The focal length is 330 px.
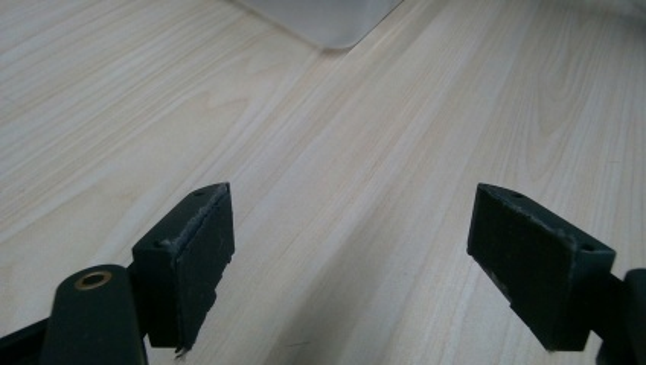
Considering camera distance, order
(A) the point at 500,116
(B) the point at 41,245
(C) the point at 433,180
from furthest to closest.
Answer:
1. (A) the point at 500,116
2. (C) the point at 433,180
3. (B) the point at 41,245

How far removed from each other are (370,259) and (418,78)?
5.34 inches

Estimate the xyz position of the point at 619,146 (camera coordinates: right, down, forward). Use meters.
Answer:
(0.197, -0.024, 0.218)

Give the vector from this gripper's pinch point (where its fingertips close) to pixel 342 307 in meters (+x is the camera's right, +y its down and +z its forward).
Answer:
(-0.001, 0.047, 0.030)

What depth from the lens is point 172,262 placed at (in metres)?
0.064

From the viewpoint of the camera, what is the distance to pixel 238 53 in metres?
0.216

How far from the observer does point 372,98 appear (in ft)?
0.694

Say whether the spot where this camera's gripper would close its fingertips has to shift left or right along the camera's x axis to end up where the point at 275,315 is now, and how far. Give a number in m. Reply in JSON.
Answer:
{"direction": "left", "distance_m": 0.030}

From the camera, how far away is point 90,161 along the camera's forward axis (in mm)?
164

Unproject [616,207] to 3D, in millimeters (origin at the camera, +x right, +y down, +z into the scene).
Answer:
(171, 15, 191)

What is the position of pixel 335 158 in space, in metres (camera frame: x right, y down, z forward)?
(0.007, -0.013, 0.184)

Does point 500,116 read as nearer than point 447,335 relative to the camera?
No

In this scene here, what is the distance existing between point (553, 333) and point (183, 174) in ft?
0.522

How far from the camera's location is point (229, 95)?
0.197 meters

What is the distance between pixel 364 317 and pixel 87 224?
0.131 metres

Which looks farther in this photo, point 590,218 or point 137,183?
point 590,218

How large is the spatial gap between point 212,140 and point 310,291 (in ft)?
0.313

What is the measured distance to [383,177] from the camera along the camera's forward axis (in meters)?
0.181

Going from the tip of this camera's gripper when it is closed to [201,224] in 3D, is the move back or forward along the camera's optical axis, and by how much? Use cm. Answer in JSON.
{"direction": "back", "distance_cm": 3.8}

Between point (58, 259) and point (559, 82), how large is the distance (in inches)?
12.85

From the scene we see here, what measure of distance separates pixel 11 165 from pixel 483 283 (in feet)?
0.768

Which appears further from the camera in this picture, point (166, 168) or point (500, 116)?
point (500, 116)

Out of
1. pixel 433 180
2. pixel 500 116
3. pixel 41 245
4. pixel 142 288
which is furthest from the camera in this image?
pixel 500 116

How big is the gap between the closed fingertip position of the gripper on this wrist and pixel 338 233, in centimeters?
5.1

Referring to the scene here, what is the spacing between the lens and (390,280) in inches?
6.02

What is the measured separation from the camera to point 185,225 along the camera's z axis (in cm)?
7.1

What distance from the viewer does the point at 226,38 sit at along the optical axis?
0.729 ft
